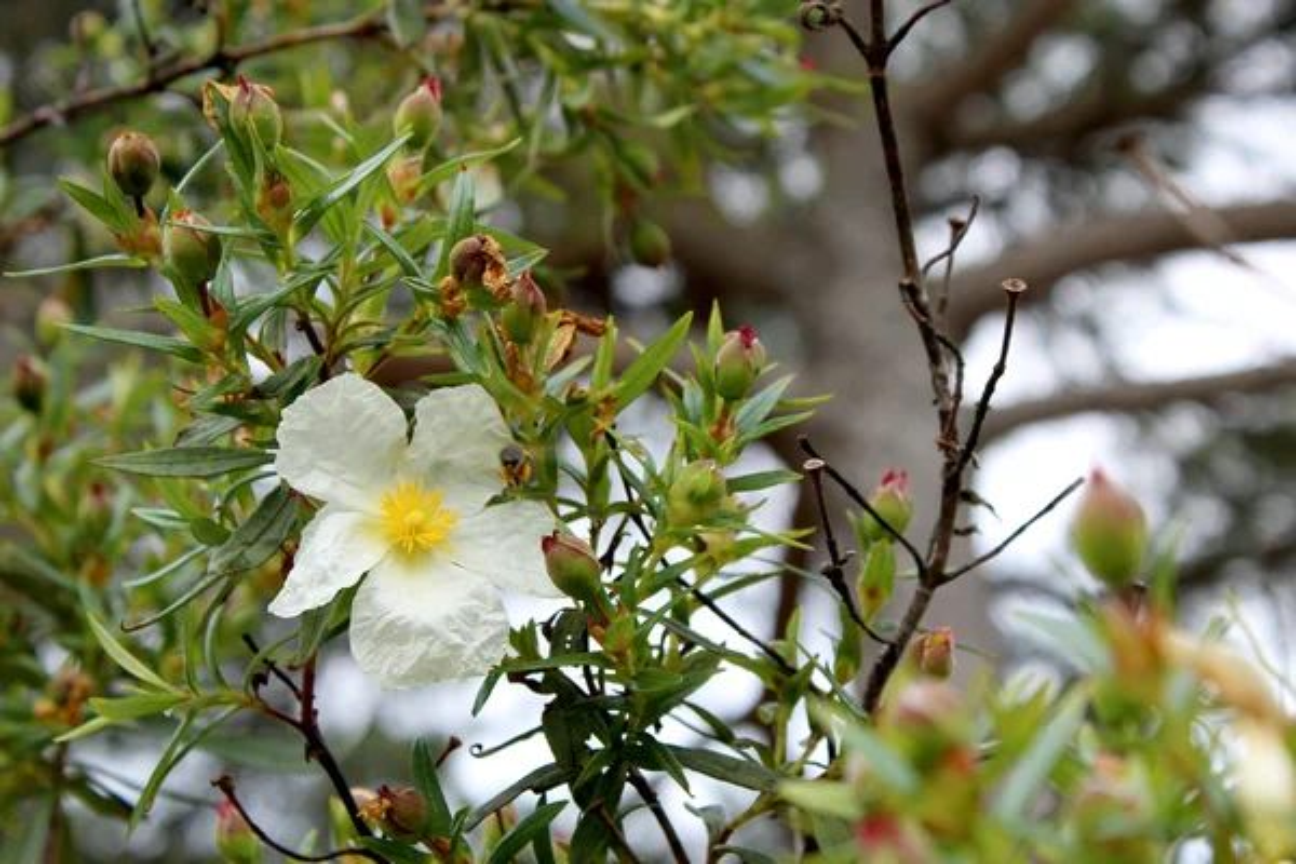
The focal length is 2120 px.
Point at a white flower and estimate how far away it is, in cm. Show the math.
Location: (409, 528)
Edge pixels: (346, 374), (469, 677)
Size in pixels = sqrt((469 - 346)^2 + (677 - 374)^2) = 327 px
Actual size: about 6.2 cm
Depth = focal length * actual size / size in pixels = 2120 * 6.2 / 327 = 40.2 cm
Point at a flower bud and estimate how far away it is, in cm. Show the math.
Location: (1109, 532)
Edge pixels: (1096, 469), (1119, 586)
Size in pixels = sqrt((1119 - 1096)^2 + (586 - 469)^2) = 119 px
Actual size: about 1.7 cm
Depth = focal length * actual size / size in pixels = 2120 * 1.7 / 119 = 30.3 cm
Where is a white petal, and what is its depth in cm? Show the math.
Location: (426, 623)
Edge pixels: (353, 618), (506, 627)
Size in pixels = sqrt((506 - 353)^2 + (627 - 618)^2) = 153 px
Actual size: about 2.8 cm
Depth = focal length * actual size / size in pixels = 2120 * 2.8 / 153 = 38.8 cm
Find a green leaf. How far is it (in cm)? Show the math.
Location: (186, 461)
Edge pixels: (96, 463), (273, 459)
Size in pixels = sqrt((273 - 96)^2 + (463 - 459)^2) = 177 px
Actual size: about 3.4 cm
Depth = focal length * actual size / size in pixels = 2120 * 3.4 / 177 = 40.7 cm
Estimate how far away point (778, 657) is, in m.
0.410
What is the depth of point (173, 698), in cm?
41.8
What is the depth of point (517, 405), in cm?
40.7
